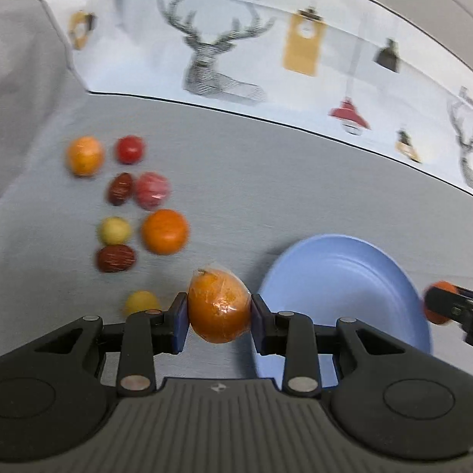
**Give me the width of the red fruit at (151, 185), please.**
~0.033 m.

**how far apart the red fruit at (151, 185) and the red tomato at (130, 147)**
~0.057 m.

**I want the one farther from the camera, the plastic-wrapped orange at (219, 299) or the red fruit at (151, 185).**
The red fruit.

